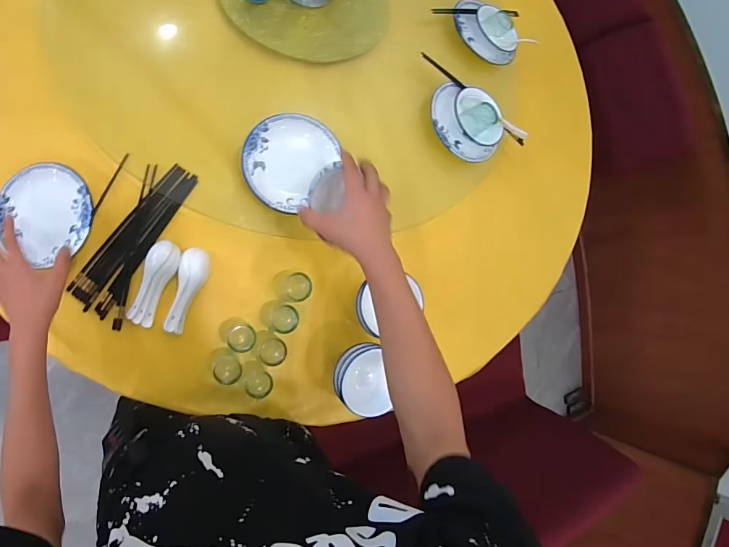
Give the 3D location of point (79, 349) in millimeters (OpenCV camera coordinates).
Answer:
(-430, 115, 575)

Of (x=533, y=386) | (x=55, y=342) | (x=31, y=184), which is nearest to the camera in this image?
(x=31, y=184)

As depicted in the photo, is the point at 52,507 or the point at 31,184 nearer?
the point at 52,507

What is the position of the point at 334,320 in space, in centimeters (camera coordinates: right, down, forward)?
(-4.9, 7.7, 73.4)

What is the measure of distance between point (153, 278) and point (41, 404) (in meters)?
0.267

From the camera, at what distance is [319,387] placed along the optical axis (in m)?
0.717

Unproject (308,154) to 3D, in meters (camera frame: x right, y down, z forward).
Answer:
(-0.082, -0.187, 0.686)

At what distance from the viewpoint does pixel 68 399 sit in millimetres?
1134

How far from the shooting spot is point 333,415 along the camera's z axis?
732 millimetres

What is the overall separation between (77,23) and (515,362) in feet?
4.338

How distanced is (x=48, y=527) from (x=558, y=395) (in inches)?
77.76

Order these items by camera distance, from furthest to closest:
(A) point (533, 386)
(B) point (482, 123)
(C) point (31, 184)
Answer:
(A) point (533, 386)
(B) point (482, 123)
(C) point (31, 184)

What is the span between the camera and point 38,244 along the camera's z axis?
516 mm

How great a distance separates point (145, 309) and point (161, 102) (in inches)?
13.47

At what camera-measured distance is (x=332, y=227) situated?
56.1 centimetres

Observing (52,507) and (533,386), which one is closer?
(52,507)

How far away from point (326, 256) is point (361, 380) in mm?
207

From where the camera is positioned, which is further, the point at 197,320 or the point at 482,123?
the point at 482,123

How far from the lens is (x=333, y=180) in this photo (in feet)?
2.087

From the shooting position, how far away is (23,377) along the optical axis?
1.229 feet

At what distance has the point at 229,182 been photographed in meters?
0.665

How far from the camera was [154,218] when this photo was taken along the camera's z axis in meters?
0.619

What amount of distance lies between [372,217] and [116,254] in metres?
0.382
